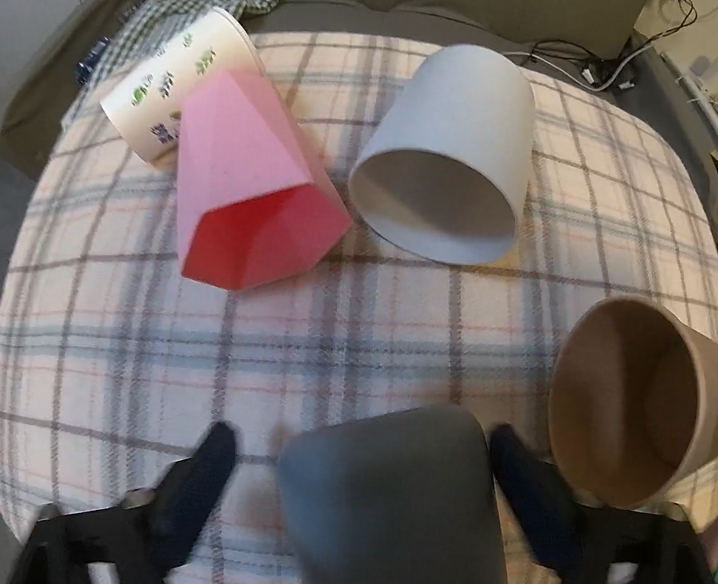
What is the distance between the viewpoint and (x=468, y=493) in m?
0.078

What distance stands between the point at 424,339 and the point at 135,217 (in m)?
0.165

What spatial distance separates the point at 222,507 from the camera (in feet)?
0.396

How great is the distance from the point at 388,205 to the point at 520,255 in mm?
75

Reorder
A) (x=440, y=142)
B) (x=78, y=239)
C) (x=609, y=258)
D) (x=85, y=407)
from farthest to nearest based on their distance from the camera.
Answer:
(x=609, y=258) → (x=78, y=239) → (x=85, y=407) → (x=440, y=142)

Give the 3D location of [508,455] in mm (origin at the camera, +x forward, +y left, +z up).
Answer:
(83, -42, -44)

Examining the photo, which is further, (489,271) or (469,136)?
(489,271)

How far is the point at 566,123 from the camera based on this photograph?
218 millimetres

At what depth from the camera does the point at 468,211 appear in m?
0.157

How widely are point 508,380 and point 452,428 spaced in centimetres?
7.7

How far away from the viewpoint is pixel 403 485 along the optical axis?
0.245 ft

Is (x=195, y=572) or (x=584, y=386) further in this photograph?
(x=584, y=386)

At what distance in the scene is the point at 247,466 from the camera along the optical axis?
12.8 cm

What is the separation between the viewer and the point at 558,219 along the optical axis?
0.183m

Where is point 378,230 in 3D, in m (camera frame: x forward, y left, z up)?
(0.162, -0.009, 0.029)

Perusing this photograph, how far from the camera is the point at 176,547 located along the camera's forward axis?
0.057m

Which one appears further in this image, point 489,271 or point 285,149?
point 489,271

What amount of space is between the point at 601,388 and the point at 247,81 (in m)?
0.227

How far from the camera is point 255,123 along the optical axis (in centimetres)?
11.6

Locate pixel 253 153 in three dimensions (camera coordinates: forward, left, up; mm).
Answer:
(109, 36, 48)

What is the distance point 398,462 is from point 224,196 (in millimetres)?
91

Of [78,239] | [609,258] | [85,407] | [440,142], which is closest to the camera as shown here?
[440,142]
